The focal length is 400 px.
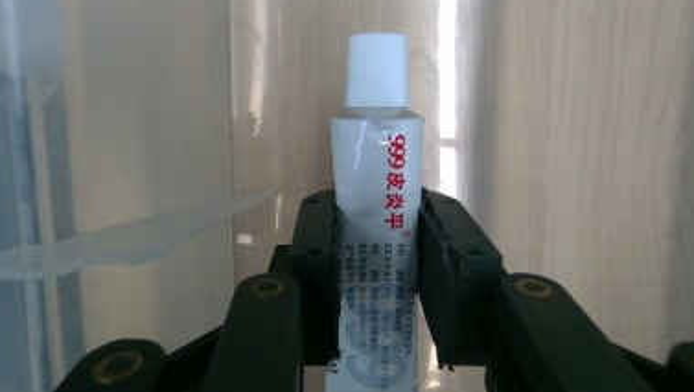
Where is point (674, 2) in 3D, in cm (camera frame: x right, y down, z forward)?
(11.2, -6.6, 13.7)

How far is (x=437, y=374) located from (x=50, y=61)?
0.183m

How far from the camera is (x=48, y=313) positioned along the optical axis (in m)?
0.152

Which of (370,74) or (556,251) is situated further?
(556,251)

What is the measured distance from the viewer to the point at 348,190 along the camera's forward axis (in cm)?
9.4

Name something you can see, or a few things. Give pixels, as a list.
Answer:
- thin clear divider (120, 242)

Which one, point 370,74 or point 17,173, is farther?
point 17,173

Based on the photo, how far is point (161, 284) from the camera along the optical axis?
0.150m

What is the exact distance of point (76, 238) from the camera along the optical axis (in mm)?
148

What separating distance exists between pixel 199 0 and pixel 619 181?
0.162 m

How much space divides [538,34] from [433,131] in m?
0.049

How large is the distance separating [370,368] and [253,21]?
118 millimetres

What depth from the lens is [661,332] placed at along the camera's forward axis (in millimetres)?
150

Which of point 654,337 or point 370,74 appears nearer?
point 370,74

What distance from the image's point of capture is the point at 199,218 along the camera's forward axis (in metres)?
0.147

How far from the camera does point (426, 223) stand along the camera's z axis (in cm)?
9.3

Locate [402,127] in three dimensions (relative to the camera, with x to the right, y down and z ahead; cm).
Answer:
(1.2, -1.5, 9.0)

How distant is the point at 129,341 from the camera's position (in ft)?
0.200
